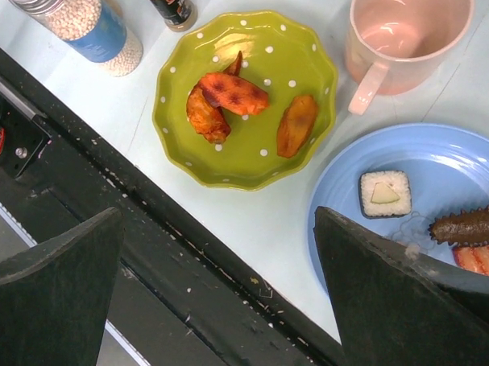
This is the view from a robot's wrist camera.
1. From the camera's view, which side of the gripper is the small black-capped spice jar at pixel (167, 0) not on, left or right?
Right.
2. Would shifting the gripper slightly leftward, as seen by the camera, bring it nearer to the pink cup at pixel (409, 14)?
No.
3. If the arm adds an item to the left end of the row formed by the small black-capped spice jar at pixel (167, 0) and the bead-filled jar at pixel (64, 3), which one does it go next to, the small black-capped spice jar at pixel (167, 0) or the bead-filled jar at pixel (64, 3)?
The bead-filled jar.
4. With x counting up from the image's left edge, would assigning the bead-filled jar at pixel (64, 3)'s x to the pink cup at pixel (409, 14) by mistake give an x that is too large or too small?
Too small.
